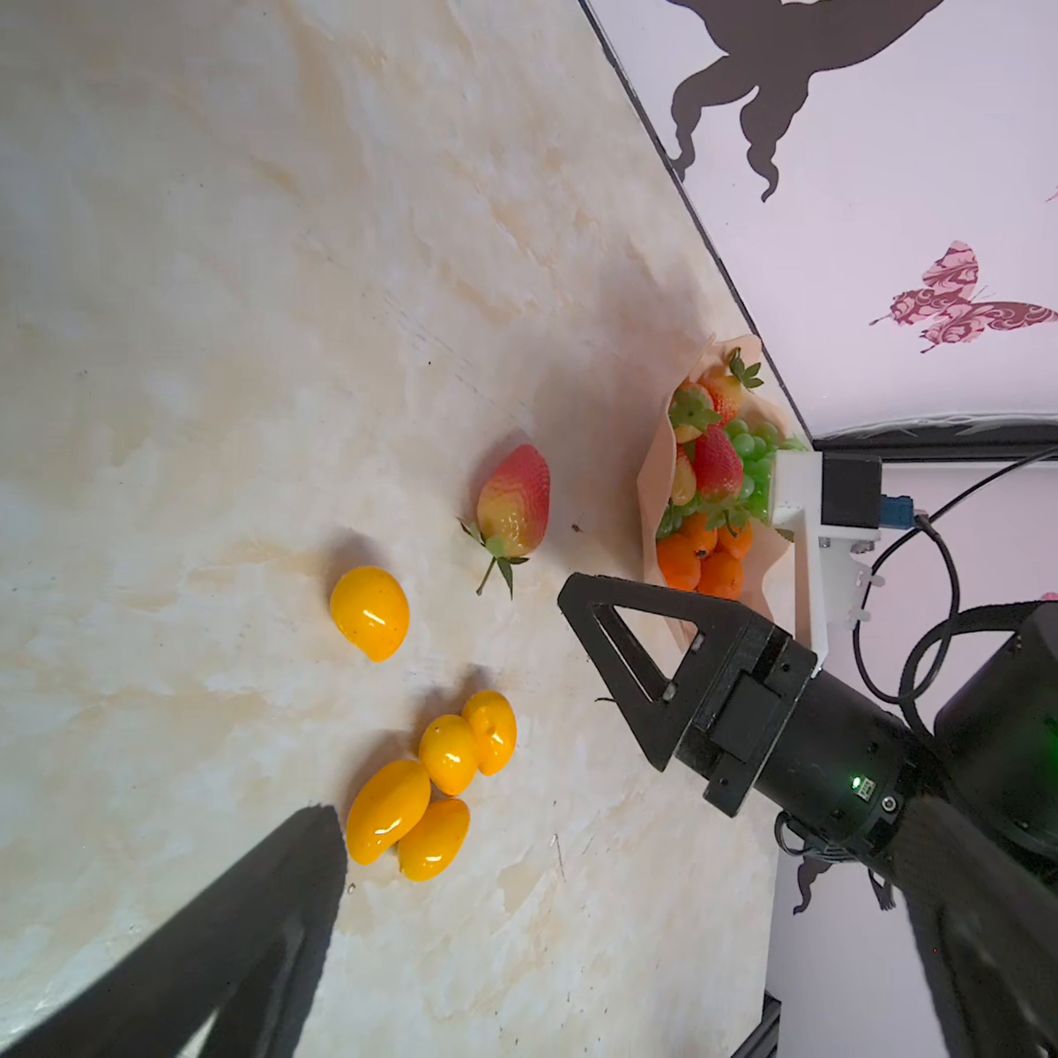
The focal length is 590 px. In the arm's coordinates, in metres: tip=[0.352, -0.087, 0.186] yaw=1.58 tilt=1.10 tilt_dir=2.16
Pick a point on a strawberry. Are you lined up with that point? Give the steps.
Strawberry: at (510, 531)
Going straight down, the gripper lands at: (147, 697)
Offset right in the image ≈ 0.142 m
Offset up in the image ≈ 0.050 m
Image right, in the arm's axes = (cos(yaw), sin(yaw)) = (cos(1.58), sin(1.58)) = (-0.009, 1.000)
Image up, in the arm's axes = (-sin(yaw), cos(yaw)) = (-1.000, -0.009)
Move = offset right × image right + offset up × image up = 0.142 × (-0.009, 1.000) + 0.050 × (-1.000, -0.009) = (-0.051, 0.142) m
Goal = tip + move = (0.352, -0.087) + (-0.051, 0.142) = (0.301, 0.055) m
Distance to move = √((-0.051)² + 0.142²) = 0.151 m
Lined up (within 0.02 m)? 0.151 ≥ 0.02, so no
